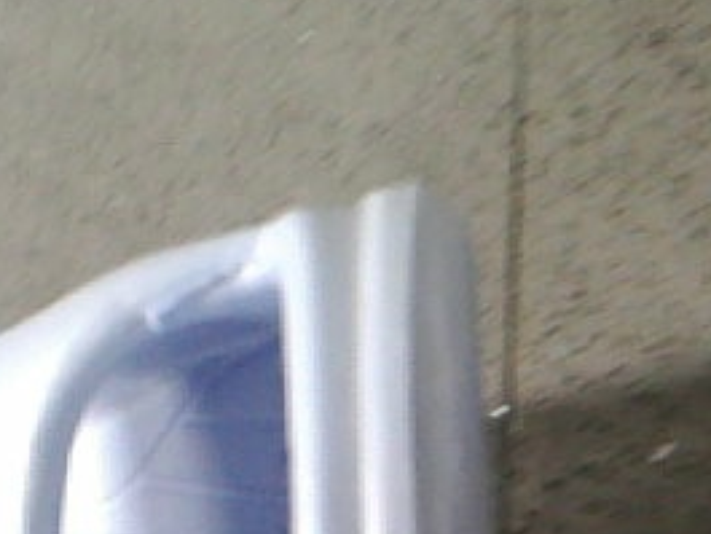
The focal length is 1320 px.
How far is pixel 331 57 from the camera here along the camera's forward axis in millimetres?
427

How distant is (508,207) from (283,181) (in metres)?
0.10

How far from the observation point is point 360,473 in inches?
3.75

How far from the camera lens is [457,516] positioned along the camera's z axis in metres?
0.10

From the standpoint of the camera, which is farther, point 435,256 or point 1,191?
point 1,191

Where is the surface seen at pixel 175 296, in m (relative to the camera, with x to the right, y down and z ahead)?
(-0.020, 0.003, 0.147)

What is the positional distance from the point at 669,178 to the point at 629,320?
3.5 cm

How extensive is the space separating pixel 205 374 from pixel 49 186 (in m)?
0.41

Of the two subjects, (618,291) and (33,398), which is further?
(618,291)

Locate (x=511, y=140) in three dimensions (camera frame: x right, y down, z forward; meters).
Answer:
(0.041, -0.033, 0.349)

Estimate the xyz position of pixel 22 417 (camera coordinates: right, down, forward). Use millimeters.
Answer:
(-40, 18, 160)

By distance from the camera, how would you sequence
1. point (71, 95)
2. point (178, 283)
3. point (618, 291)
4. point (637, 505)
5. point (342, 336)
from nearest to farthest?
point (342, 336) → point (178, 283) → point (637, 505) → point (618, 291) → point (71, 95)

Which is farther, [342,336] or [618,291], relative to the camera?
[618,291]

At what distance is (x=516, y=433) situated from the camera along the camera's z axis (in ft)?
1.01

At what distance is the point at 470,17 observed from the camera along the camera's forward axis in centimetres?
38.1

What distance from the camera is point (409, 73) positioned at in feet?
1.29

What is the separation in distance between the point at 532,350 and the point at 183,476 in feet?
0.51

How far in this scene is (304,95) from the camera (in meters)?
0.43

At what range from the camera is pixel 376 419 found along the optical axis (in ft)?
0.31

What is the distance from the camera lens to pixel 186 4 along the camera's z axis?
0.52 metres

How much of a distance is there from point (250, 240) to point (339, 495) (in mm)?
51

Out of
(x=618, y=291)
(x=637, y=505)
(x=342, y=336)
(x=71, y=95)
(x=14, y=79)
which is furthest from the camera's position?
(x=14, y=79)
